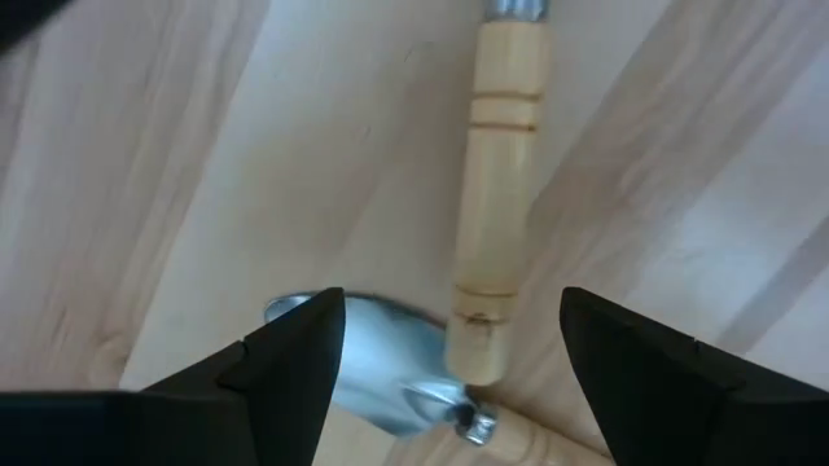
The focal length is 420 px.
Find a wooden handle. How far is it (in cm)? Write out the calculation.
Pixel: (511, 65)
Endpoints: (461, 199), (528, 206)
Apparent size = sqrt((528 - 461)^2 + (206 - 199)^2) = 67 px
Real size ≈ 2.0 cm
Depth = focal length * real size / apparent size = 420 * 2.0 / 67 = 12.5 cm
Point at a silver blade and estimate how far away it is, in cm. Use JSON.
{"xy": [398, 388], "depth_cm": 15.8}
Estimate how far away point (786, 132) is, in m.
0.152
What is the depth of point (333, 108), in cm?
12.8
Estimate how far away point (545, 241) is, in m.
0.152
